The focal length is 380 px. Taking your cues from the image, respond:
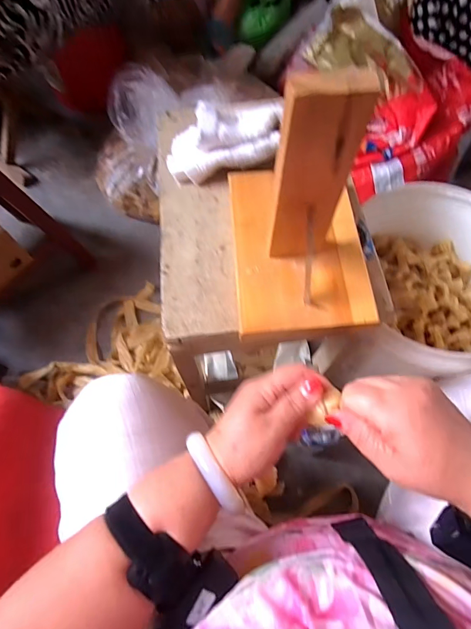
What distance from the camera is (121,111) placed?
935 millimetres

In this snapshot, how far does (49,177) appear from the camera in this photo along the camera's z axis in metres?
1.092

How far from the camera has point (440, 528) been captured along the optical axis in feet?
1.013

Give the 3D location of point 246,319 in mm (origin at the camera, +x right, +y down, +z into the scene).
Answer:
(11, 5, 384)

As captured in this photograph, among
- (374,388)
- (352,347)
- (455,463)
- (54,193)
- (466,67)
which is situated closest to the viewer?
(455,463)

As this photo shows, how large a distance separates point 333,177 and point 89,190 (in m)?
0.922

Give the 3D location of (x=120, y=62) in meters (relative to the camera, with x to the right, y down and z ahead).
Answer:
(-0.332, -0.730, 1.106)

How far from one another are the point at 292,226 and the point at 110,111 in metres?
0.788

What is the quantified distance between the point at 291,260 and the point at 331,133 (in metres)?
0.155

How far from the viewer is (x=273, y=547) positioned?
35.5cm

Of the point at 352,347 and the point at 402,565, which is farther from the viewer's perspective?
the point at 352,347

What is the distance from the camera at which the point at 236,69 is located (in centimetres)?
102.6

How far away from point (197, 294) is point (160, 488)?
20.6 cm

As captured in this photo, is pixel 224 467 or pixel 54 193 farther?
pixel 54 193

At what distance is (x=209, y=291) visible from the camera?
425mm

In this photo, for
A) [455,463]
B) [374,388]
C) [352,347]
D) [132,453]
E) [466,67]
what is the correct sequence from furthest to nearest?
[466,67]
[352,347]
[132,453]
[374,388]
[455,463]

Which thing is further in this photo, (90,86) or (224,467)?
(90,86)

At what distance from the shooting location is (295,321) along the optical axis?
0.380 metres

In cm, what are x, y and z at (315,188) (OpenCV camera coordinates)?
(6.7, -10.5, 31.8)

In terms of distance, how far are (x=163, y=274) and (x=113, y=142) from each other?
78.6cm

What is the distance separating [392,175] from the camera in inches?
35.11

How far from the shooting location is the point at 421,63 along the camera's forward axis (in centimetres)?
88.7

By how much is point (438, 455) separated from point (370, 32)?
2.805 feet
